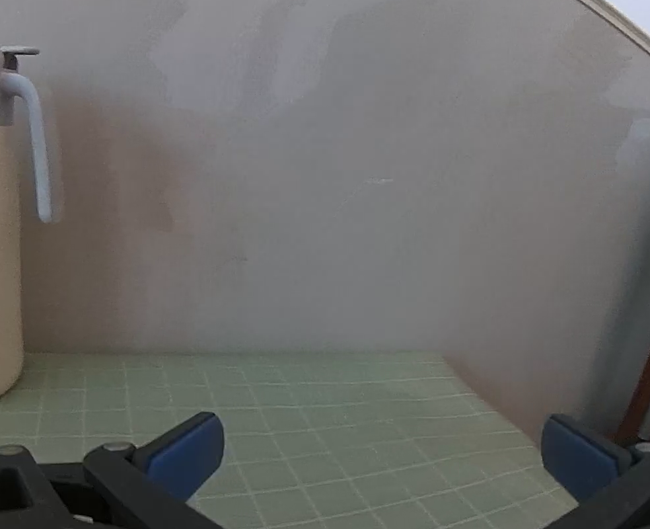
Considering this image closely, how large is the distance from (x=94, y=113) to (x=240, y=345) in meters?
0.269

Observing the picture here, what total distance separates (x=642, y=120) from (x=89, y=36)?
77.6 centimetres

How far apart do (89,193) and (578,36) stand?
24.86 inches

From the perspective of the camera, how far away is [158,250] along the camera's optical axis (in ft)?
1.448

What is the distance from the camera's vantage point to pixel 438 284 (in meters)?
0.575

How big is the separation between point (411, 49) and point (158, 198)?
0.297 metres

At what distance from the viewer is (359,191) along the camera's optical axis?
507 millimetres

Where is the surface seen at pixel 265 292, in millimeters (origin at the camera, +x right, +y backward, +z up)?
(-60, -493, -28)

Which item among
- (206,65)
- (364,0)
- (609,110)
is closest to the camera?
(206,65)

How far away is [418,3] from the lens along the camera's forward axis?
0.473m

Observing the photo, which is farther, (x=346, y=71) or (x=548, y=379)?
(x=548, y=379)

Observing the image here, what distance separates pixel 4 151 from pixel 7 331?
13.3 centimetres

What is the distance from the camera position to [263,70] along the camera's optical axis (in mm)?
437

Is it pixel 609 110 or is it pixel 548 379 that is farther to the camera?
pixel 548 379

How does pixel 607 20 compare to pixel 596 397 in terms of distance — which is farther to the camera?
pixel 596 397

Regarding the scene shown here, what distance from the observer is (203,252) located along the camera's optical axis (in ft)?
1.508

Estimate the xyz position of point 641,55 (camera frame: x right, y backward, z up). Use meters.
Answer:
(0.495, -0.624, 0.353)

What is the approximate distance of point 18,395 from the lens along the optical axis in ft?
1.071

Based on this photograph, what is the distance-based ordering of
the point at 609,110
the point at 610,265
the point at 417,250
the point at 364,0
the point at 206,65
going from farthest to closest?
1. the point at 610,265
2. the point at 609,110
3. the point at 417,250
4. the point at 364,0
5. the point at 206,65

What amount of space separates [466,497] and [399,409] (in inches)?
4.98

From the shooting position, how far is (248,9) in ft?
1.358

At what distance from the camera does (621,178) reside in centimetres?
66.7

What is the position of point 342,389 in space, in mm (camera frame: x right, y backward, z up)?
(15, -453, -117)
